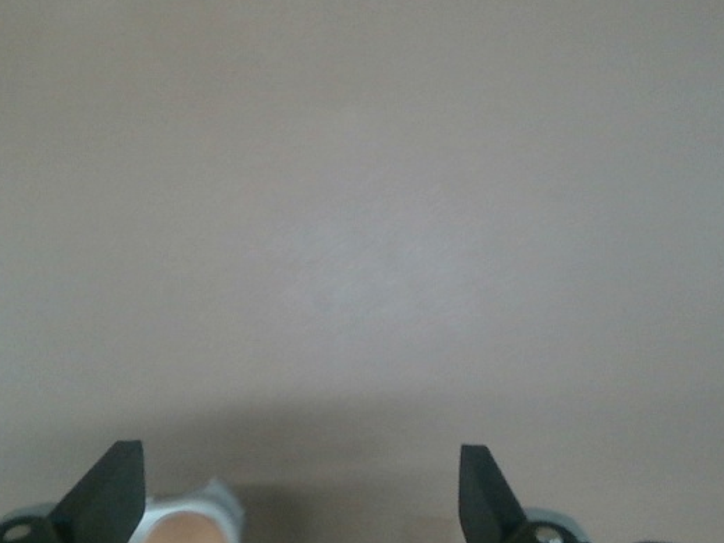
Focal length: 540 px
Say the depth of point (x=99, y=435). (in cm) About 30.1 cm.
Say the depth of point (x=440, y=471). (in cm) About 30.8 cm.
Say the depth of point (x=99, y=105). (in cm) About 32.5 cm.
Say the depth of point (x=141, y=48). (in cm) About 33.1 cm.
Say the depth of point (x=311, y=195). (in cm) About 32.5 cm.
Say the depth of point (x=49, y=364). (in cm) About 30.4 cm.
